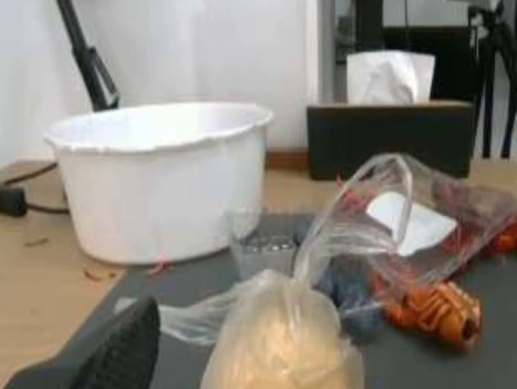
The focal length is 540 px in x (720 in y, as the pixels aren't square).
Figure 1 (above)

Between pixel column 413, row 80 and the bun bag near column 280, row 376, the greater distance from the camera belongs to pixel column 413, row 80.
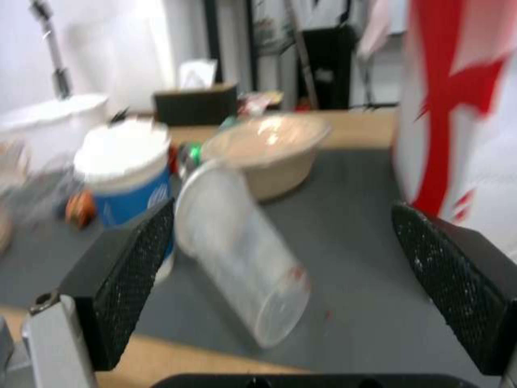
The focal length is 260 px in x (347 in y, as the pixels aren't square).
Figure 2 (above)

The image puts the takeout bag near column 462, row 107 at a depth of 19.5 centimetres.
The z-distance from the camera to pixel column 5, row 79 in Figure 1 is 92.7 centimetres.
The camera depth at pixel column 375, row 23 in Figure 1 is 95.2 centimetres.
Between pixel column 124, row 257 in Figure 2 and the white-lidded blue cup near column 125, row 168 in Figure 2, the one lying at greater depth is the white-lidded blue cup near column 125, row 168 in Figure 2.
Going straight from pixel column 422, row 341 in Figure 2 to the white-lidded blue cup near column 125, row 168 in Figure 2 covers 28.2 centimetres.
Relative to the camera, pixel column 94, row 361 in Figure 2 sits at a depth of 7.3 centimetres.
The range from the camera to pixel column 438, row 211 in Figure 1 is 46.6 centimetres.
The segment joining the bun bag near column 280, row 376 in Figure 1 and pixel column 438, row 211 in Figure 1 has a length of 26.1 centimetres.
